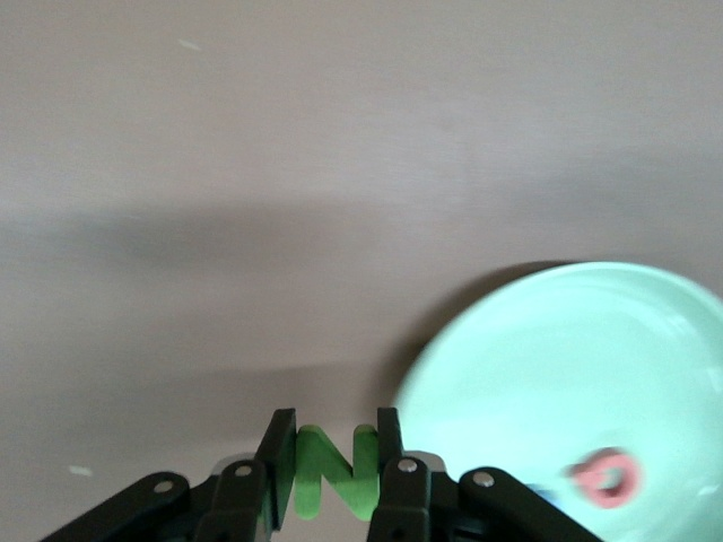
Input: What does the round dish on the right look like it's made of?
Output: It looks like it's made of smooth plastic.
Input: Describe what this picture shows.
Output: A black gripper holds a green letter N above a pale grey surface, next to a mint-green plate with a pink ring-shaped piece on it.
Input: I'd like the distance from the camera to the mint plate seen at (566, 372). (Unit: meters)
Output: Roughly 0.223 metres.
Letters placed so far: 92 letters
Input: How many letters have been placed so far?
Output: 92 letters
Input: How far off is the point at (128, 295) from whoever took this picture? (Unit: meters)
Output: I'd say 0.202 metres.
Input: In the actual world, the point at (550, 238) is how far from the mint plate seen at (566, 372)? (Unit: meters)
Output: 0.069 metres
